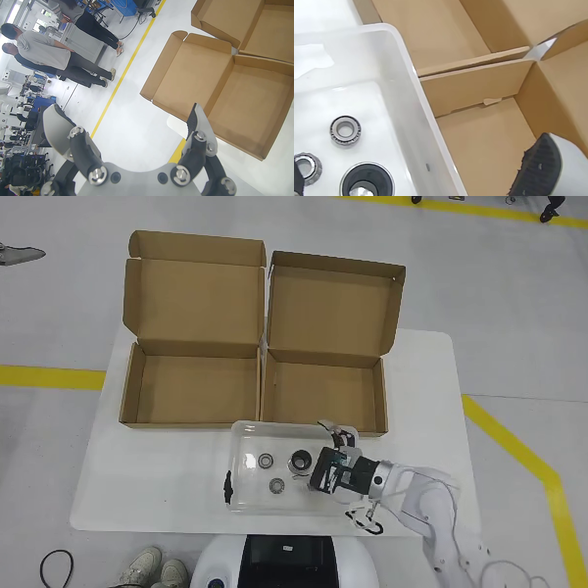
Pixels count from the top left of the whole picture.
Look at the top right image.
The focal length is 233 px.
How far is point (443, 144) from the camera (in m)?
0.221
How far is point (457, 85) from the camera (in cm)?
30.6
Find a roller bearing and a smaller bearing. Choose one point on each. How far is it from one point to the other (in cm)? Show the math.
Roller bearing: at (345, 131), depth: about 30.2 cm
Smaller bearing: at (309, 167), depth: about 27.0 cm
Offset across the image: about 5.3 cm
Depth offset = 30.2 - 27.0 = 3.2 cm
Straight-line distance = sqrt(offset across the image^2 + depth offset^2) = sqrt(5.3^2 + 3.2^2) = 6.2 cm
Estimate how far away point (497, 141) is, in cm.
34.6
